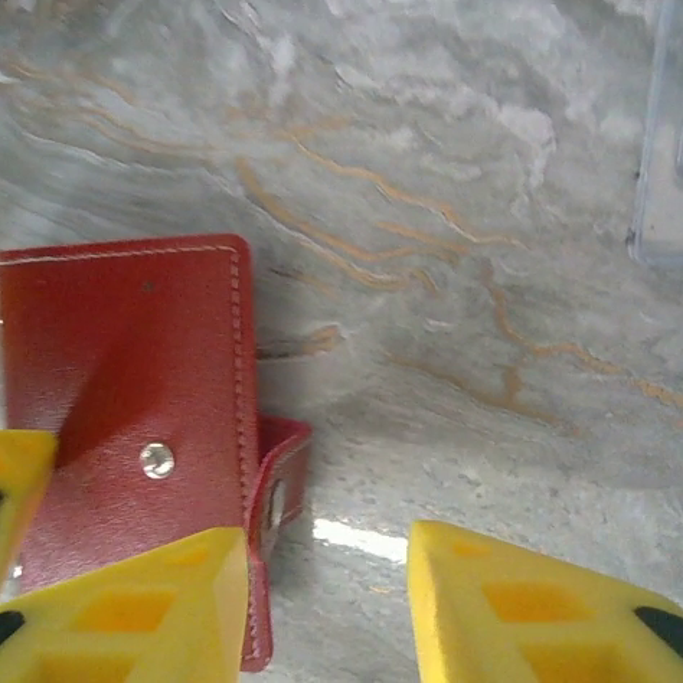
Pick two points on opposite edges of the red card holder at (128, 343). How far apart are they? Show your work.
Real size ≈ 6.5 cm
Edge pixels: (58, 466), (308, 446)
Size in pixels = √((308 − 58)² + (466 − 446)²) = 251 px
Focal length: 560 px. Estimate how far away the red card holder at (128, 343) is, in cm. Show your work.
Depth = focal length × real size / size in pixels = 560 × 6.5 / 251 = 14.5 cm
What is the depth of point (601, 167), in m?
0.122
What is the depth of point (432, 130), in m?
0.130
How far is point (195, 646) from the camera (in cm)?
6.2
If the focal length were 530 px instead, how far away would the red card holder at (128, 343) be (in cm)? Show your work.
Depth = focal length × real size / size in pixels = 530 × 6.5 / 251 = 13.7 cm
